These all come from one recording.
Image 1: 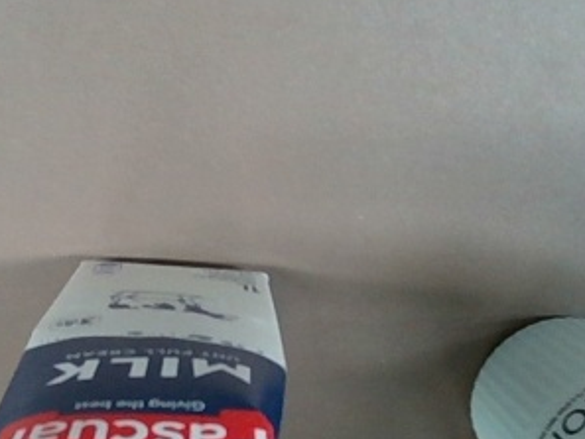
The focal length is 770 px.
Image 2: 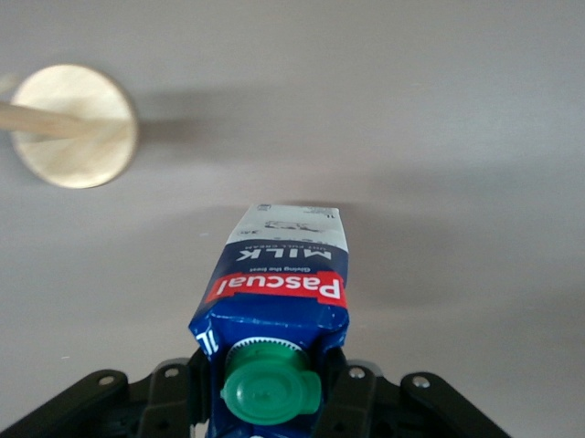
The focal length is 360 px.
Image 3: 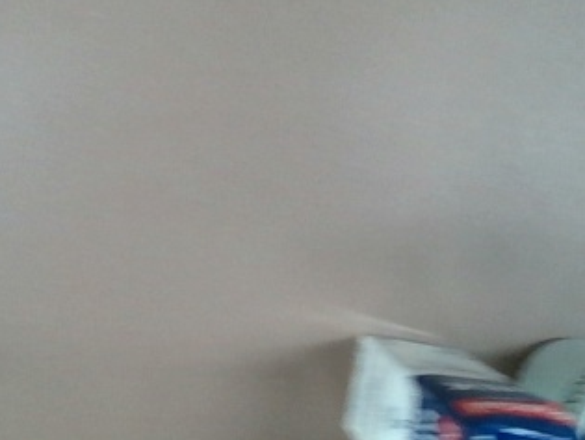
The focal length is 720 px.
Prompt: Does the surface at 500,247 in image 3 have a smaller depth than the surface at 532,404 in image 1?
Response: no

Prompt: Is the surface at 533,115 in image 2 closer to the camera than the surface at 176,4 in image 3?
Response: yes

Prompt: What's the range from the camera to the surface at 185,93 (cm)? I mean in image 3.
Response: 49.9

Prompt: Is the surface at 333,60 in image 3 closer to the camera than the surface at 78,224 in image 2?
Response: no

